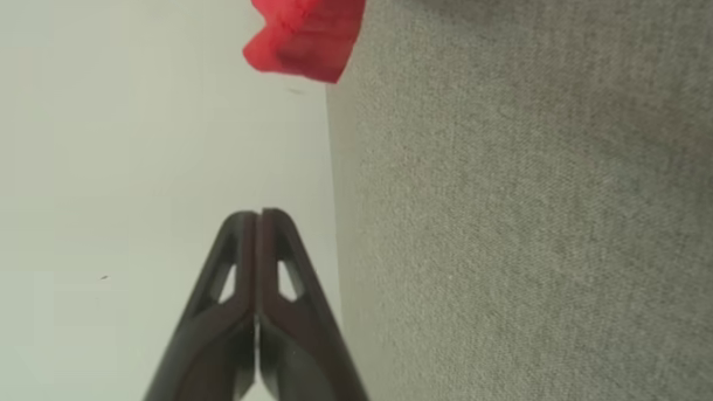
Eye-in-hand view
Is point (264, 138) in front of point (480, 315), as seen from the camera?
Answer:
No
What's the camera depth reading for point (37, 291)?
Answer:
21.9 inches
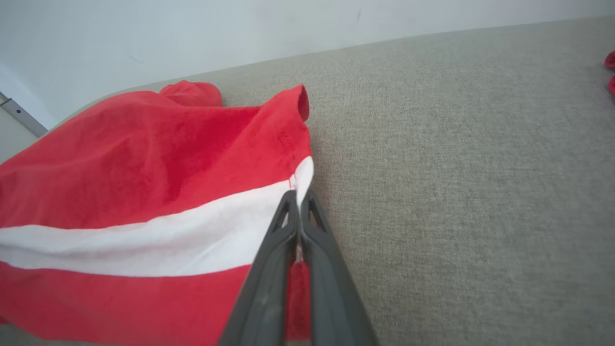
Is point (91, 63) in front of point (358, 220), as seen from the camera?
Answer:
No
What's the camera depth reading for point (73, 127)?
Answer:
5.4 inches
